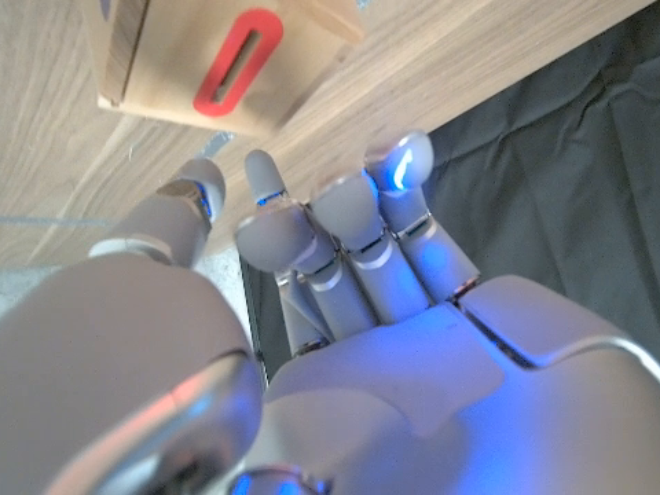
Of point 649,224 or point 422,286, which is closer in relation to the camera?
point 422,286

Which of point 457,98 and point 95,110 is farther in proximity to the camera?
point 457,98

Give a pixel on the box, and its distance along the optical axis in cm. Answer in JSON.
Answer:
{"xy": [226, 52], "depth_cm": 14.1}

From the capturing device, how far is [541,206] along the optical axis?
398 millimetres

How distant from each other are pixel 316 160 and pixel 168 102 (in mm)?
308

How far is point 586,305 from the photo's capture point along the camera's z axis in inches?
14.74

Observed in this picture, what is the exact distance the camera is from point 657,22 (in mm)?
315

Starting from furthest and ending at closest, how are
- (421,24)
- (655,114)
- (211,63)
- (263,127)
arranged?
(655,114)
(421,24)
(263,127)
(211,63)

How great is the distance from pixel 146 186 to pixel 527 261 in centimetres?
52.3

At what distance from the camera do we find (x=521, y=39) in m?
0.309

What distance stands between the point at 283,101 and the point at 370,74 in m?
0.172

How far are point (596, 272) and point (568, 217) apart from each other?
0.075m

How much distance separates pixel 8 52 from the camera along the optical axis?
0.226 meters

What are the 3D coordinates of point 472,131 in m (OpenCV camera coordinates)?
(0.216, -0.161, 0.444)

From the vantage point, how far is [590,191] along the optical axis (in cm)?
36.3

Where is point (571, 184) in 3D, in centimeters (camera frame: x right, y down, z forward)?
(32.1, -7.6, 37.5)

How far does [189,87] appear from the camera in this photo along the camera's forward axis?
0.509 feet

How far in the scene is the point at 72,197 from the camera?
0.400m
